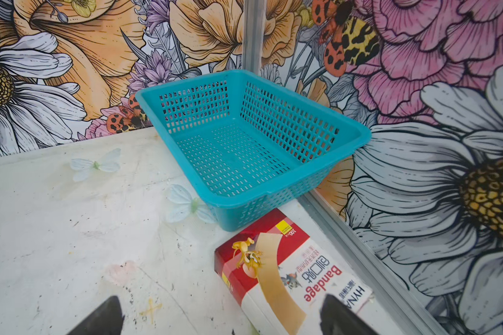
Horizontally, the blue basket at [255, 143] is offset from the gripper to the right.
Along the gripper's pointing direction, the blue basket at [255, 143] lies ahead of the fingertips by 0.384 meters.
